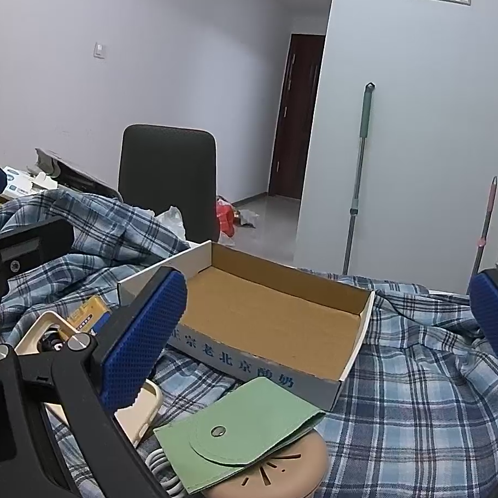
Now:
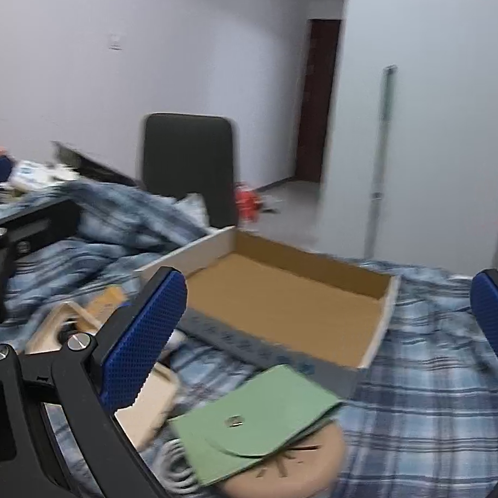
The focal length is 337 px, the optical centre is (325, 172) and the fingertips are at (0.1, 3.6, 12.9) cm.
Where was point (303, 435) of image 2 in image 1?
[285, 444]
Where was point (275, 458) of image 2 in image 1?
[258, 466]
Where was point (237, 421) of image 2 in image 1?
[220, 431]
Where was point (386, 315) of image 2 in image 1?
[364, 330]
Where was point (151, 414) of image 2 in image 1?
[136, 423]
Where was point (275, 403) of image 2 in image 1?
[257, 414]
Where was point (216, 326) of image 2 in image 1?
[197, 339]
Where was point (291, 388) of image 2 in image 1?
[272, 399]
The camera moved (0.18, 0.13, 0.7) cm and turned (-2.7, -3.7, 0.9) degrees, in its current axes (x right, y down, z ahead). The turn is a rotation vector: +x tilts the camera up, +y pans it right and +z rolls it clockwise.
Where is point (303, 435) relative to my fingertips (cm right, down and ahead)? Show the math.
In image 1: (285, 444)
Lens distortion: too large to triangulate
Depth by eye ≈ 14.8 cm
Right of the camera ≈ -1.2 cm
Down from the camera ≈ 14.9 cm
From the fingertips = (right, down, depth) - fingertips = (-1.2, 14.9, 14.8) - (0.1, 3.6, 12.9) = (-1.3, 11.3, 1.9) cm
Would the fingertips close on that exact spot? no
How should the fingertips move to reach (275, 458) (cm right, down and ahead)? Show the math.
In image 1: (258, 466)
Lens distortion: too large to triangulate
Depth by eye ≈ 13.8 cm
Right of the camera ≈ -2.9 cm
Down from the camera ≈ 16.2 cm
From the fingertips = (right, down, depth) - fingertips = (-2.9, 16.2, 13.8) - (0.1, 3.6, 12.9) = (-3.0, 12.6, 0.9) cm
Would the fingertips close on that exact spot? no
